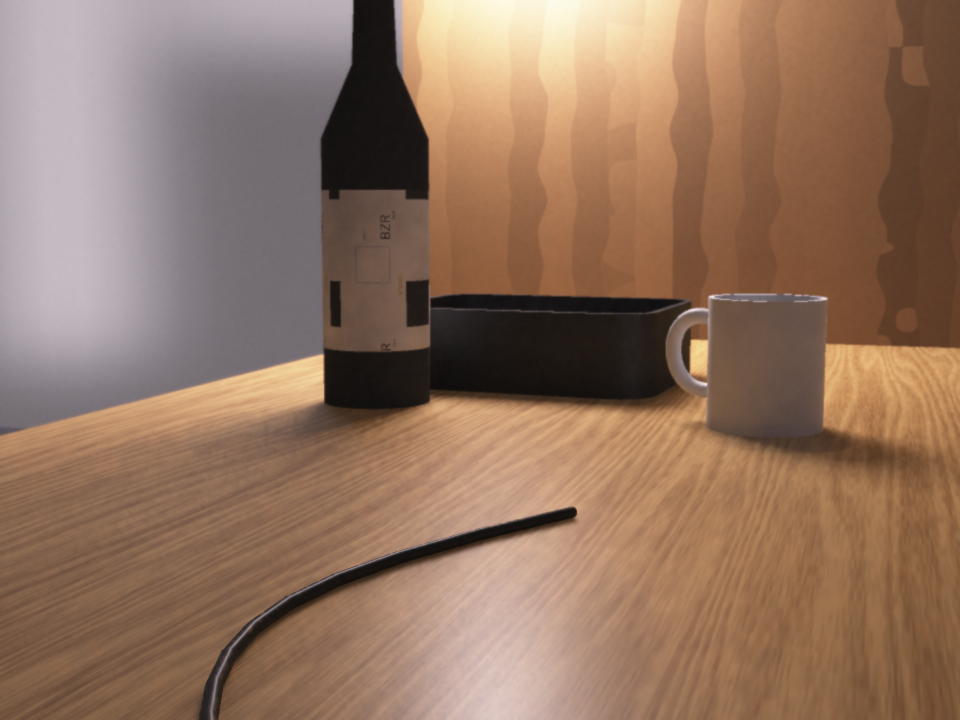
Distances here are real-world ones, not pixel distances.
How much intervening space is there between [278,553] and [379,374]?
1.222 feet

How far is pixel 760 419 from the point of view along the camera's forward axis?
0.764 meters

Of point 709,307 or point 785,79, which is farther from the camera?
point 785,79

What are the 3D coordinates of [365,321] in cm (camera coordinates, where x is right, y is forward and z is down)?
(-7.8, 86.5, -2.6)

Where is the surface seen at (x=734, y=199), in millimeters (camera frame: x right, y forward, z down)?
(266, 1320, -168)

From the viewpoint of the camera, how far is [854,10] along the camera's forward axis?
1264mm

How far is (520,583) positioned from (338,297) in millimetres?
441

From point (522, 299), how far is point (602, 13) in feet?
1.292

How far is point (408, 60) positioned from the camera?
141.1 centimetres

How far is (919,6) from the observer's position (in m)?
1.246

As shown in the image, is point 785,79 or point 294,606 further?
point 785,79

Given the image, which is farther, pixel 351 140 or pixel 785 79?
pixel 785 79

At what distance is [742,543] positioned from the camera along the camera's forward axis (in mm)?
519

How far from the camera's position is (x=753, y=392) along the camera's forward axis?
0.764 meters

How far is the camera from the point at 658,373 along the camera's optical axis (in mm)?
938

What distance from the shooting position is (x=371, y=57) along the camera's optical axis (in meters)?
0.866

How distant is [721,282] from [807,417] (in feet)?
1.903
